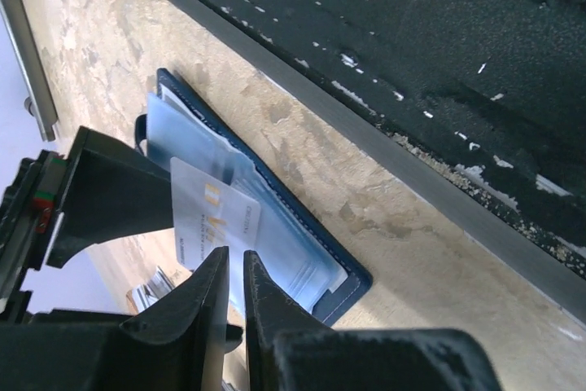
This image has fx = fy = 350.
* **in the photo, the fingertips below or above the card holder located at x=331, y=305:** Above.
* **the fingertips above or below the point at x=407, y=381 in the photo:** Above.
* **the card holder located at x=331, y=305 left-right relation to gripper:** Right.
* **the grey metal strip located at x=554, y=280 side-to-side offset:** 8.3 cm to the right.
